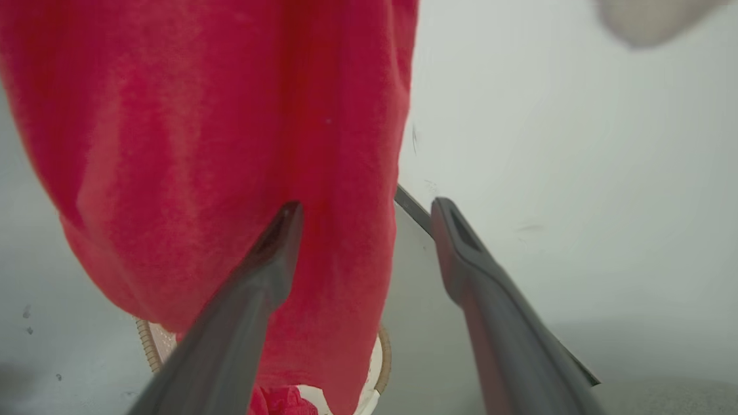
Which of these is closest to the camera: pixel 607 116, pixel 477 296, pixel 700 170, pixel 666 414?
pixel 477 296

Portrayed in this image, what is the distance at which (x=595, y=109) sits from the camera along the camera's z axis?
398 millimetres

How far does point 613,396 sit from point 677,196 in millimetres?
329

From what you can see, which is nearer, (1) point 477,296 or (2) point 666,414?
(1) point 477,296

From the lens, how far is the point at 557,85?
421 mm

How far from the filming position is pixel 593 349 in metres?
0.51

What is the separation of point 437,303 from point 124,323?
512 mm

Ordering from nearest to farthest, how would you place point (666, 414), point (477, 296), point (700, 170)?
point (477, 296) < point (700, 170) < point (666, 414)

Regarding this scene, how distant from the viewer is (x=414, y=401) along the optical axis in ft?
1.64

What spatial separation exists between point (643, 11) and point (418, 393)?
1.843ft

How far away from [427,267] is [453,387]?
0.21 meters

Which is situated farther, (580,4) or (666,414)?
(666,414)

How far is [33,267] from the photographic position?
1.376 feet

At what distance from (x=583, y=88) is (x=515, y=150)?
12.2 cm

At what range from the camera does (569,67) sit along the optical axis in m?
0.40

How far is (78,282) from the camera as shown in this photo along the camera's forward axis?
0.45 m

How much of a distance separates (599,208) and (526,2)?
284mm

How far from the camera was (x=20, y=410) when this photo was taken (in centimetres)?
35.7

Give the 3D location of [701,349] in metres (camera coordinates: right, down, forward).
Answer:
(0.397, 0.169, 0.389)

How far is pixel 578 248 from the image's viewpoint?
47.3 cm

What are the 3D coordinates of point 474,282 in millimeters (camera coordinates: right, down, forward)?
(24, 17, 74)

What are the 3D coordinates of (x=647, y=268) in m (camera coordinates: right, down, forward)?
(0.345, 0.076, 0.411)

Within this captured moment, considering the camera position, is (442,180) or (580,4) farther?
(442,180)
